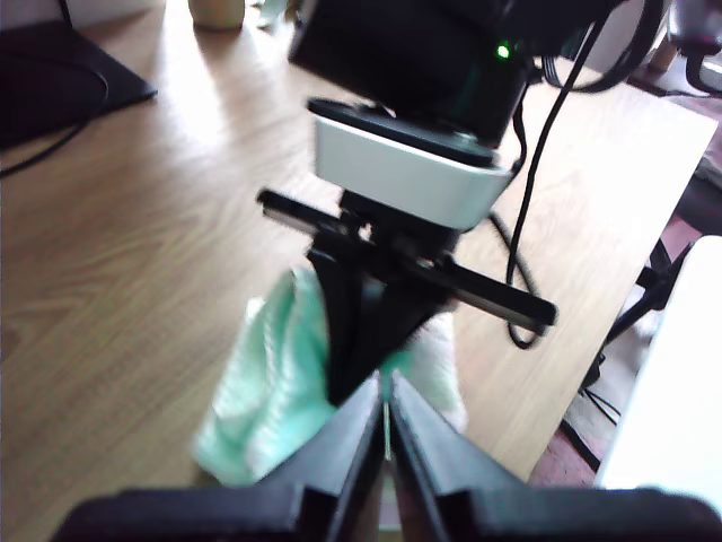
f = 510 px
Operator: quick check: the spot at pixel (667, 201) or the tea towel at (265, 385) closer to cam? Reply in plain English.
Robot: The tea towel at (265, 385) sits closer.
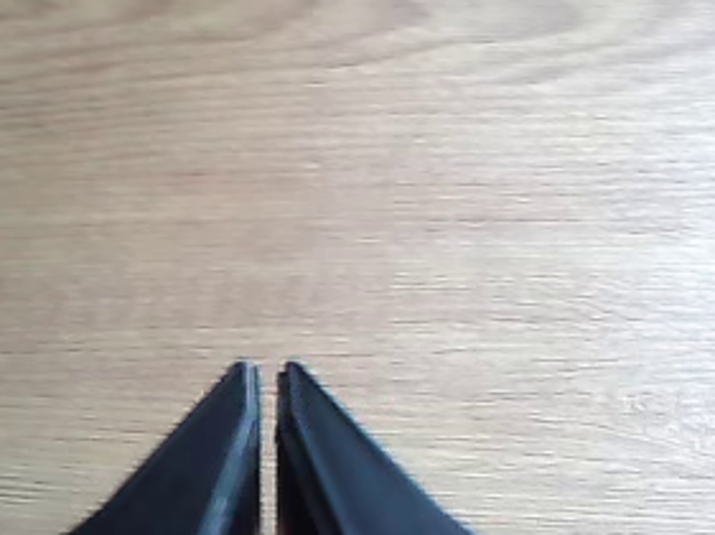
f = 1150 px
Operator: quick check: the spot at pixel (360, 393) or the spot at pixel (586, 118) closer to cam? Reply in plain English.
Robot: The spot at pixel (360, 393) sits closer.
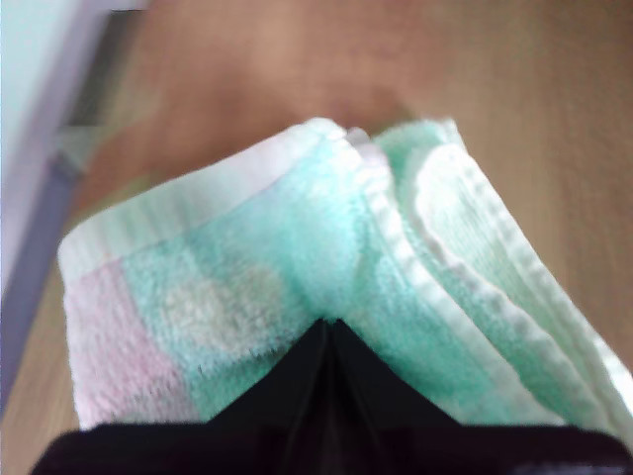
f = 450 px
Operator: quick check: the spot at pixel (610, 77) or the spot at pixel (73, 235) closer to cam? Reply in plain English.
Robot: The spot at pixel (73, 235) sits closer.
